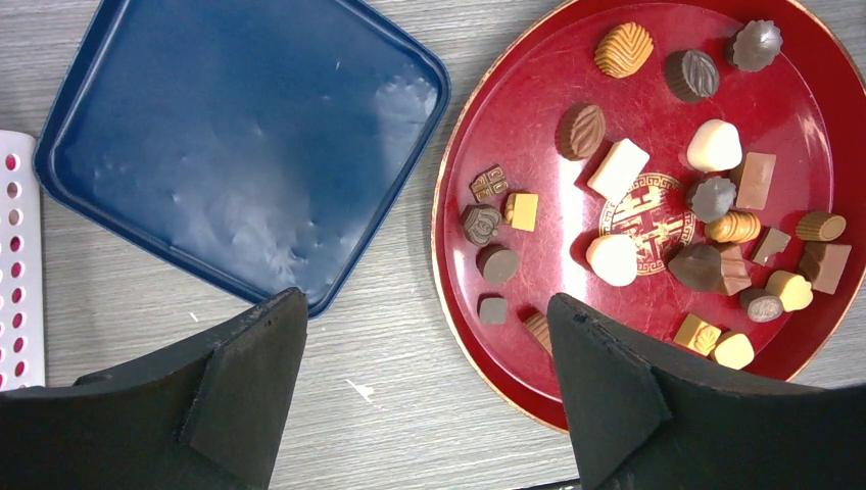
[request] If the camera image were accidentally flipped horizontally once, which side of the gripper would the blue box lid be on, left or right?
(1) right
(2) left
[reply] 1
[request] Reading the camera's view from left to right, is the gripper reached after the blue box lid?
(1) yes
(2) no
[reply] 1
